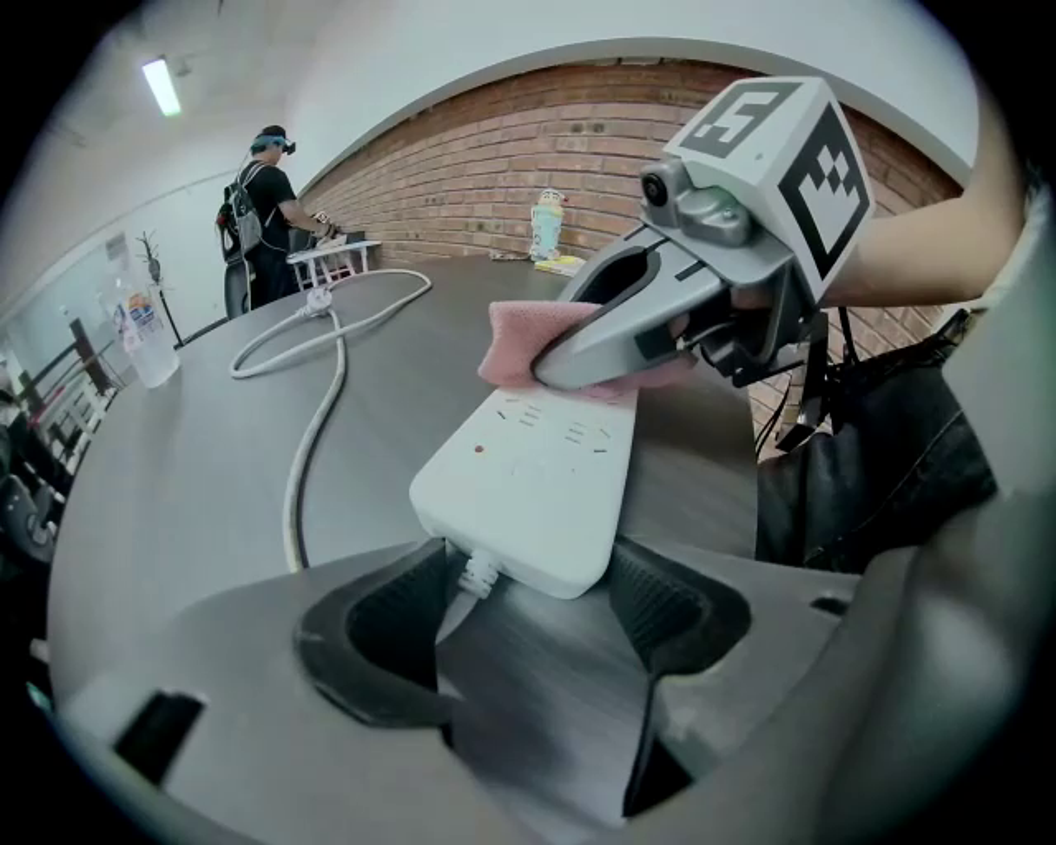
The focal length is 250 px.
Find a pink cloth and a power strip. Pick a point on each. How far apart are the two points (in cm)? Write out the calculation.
Pink cloth: pixel (522, 327), depth ≈ 12.1 cm
Power strip: pixel (522, 489), depth ≈ 9.9 cm
Offset across the image ≈ 7.5 cm
Depth offset = 12.1 - 9.9 = 2.2 cm
Distance = √(offset across the image² + depth offset²) = √(7.5² + 2.2²) = 7.8 cm
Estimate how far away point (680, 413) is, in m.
0.198
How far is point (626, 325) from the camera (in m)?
0.103
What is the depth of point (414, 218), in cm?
106.2
